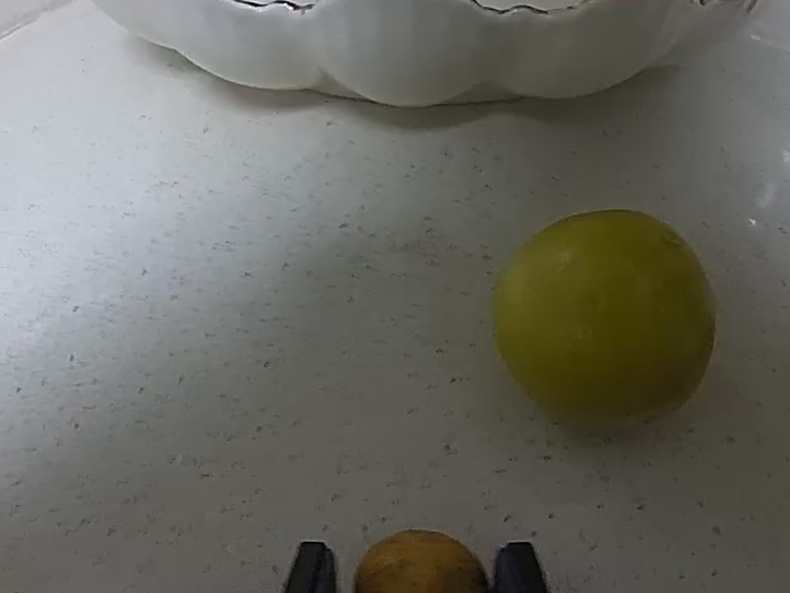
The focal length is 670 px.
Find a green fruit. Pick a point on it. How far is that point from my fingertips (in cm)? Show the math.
Where the fingertips would meet: pixel (412, 565), depth ≈ 13.1 cm
Green fruit: pixel (603, 313), depth ≈ 12.3 cm
Ahead = object depth - fingertip depth = 12.3 - 13.1 = -0.8 cm
Right of the fingertips ≈ 3.6 cm
Down from the fingertips ≈ -4.9 cm
Straight-line distance = sqrt(ahead^2 + right^2 + down^2) = sqrt((-0.8)^2 + 3.6^2 + (-4.9)^2) = 6.1 cm
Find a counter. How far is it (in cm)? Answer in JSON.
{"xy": [39, 360], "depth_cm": 16.8}
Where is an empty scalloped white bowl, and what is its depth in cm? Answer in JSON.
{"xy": [422, 21], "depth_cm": 14.1}
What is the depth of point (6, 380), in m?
0.17
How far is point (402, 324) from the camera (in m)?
0.17
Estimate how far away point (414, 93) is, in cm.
18.0
